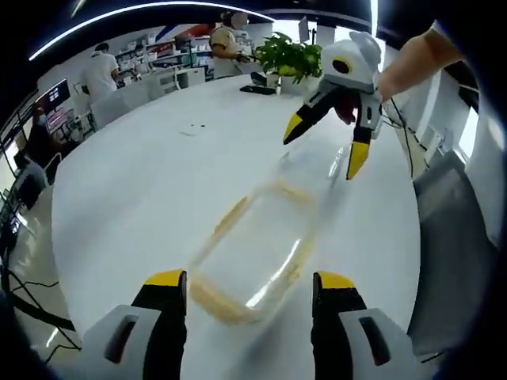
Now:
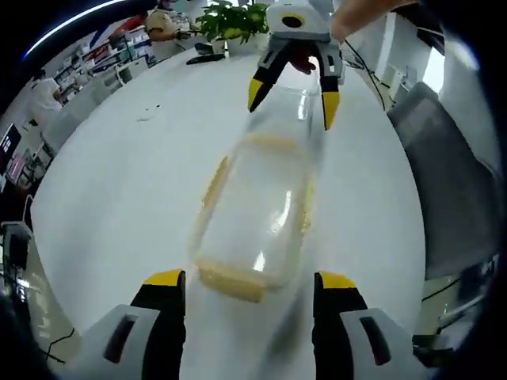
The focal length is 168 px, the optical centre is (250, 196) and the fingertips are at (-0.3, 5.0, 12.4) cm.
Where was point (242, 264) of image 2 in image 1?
[231, 291]
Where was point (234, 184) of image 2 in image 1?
[246, 224]
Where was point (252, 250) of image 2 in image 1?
[243, 283]
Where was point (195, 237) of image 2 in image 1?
[198, 256]
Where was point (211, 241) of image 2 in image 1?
[213, 264]
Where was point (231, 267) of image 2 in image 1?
[221, 291]
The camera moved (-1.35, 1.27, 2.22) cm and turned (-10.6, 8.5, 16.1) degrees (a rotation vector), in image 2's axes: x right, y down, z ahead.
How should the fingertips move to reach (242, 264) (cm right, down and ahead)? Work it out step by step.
Same point in image 1: (231, 291)
Lens distortion: too large to triangulate
Depth ≈ 15.4 cm
Right of the camera ≈ -0.8 cm
Down from the camera ≈ 6.7 cm
Offset = (right, down, depth) - fingertips = (-0.8, 6.7, 15.4) - (-0.3, 5.0, 12.4) = (-0.5, 1.7, 3.0) cm
Between the fingers? no
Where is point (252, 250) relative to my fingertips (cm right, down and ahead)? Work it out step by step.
Same point in image 1: (243, 283)
Lens distortion: too large to triangulate
Depth ≈ 16.0 cm
Right of the camera ≈ 0.2 cm
Down from the camera ≈ 5.4 cm
Offset = (right, down, depth) - fingertips = (0.2, 5.4, 16.0) - (-0.3, 5.0, 12.4) = (0.5, 0.4, 3.6) cm
Between the fingers? no
